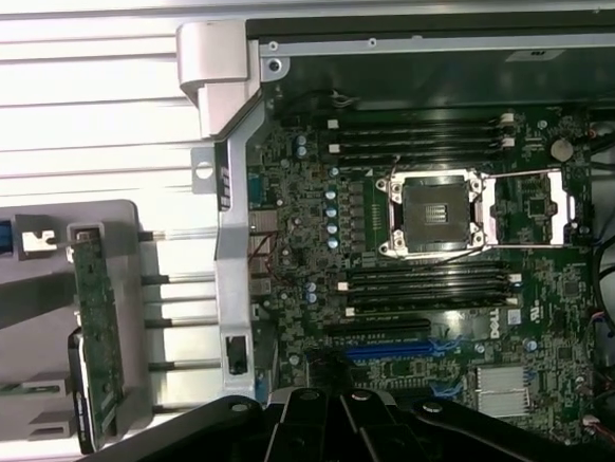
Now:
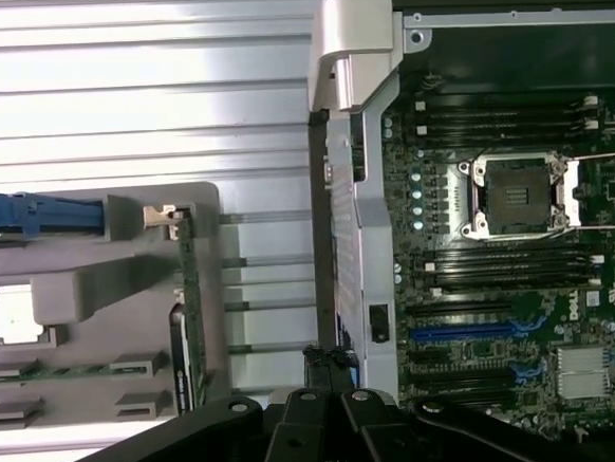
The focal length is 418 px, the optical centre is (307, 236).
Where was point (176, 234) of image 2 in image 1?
[73, 256]
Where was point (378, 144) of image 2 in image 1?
[244, 171]
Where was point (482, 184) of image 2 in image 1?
[399, 201]
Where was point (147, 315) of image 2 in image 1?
[66, 332]
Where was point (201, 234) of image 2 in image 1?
[113, 253]
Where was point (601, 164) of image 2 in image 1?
[522, 181]
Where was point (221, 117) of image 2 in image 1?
[139, 134]
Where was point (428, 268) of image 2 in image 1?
[341, 287]
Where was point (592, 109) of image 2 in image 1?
[507, 126]
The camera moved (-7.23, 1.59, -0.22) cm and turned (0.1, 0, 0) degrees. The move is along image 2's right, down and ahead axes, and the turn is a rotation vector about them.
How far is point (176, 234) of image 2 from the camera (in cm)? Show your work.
In image 1: (73, 256)
Lens distortion: small
Corrected for the turn = (73, 256) rotated by (-0.1, 0, 0) degrees = (73, 257)
Disparity in x = 73 - 176 = -103 px
Pixels from centre = 73 - 307 = -234 px
Depth = (focal length * move right - pixels from centre * move ahead) / disparity = (418 * (-7.23) - (-234) * (-0.22)) / (-103) = (-3022.14 - 51.48) / (-103) = -3073.62 / (-103) = 29.8 cm
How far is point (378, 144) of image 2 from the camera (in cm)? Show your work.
In image 1: (244, 171)
Lens distortion: small
Corrected for the turn = (244, 171) rotated by (-0.1, 0, 0) degrees = (244, 172)
Disparity in x = 244 - 378 = -134 px
Pixels from centre = 244 - 307 = -63 px
Depth = (focal length * move right - pixels from centre * move ahead) / disparity = (418 * (-7.23) - (-63) * (-0.22)) / (-134) = (-3022.14 - 13.86) / (-134) = -3036 / (-134) = 22.7 cm
